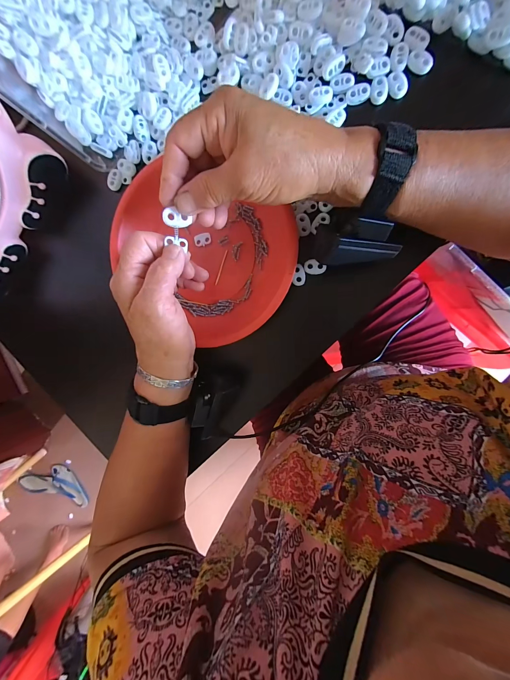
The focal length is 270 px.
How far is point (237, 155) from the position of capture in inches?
6.77

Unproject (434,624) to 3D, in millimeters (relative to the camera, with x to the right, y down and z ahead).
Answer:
(92, 146, 137)

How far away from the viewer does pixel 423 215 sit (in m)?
0.20

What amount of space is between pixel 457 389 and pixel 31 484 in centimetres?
180.8

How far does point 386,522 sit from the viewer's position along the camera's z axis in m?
0.18

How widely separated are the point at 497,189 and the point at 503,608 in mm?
241

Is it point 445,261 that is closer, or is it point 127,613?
point 127,613

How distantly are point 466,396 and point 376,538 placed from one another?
148 mm

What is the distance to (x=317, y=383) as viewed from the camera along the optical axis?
1.474 feet

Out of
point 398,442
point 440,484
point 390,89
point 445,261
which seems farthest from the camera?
point 445,261

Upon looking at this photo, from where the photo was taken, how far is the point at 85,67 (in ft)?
0.85

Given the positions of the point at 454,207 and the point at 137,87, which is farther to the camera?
the point at 137,87

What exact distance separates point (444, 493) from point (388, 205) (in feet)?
0.67

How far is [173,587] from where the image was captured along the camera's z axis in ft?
0.71

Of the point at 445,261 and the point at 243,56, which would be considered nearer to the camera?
the point at 243,56

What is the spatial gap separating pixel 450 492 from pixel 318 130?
9.91 inches

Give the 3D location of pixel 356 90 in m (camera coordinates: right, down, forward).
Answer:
(0.096, -0.235, 0.251)

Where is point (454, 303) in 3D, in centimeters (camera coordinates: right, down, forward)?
(39.2, -7.1, 52.5)

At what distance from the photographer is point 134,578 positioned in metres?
0.22

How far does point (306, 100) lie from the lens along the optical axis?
0.849 feet

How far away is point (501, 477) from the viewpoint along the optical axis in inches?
6.13

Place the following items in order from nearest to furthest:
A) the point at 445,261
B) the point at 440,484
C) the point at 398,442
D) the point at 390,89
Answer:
the point at 440,484 → the point at 398,442 → the point at 390,89 → the point at 445,261

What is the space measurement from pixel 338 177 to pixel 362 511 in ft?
0.78
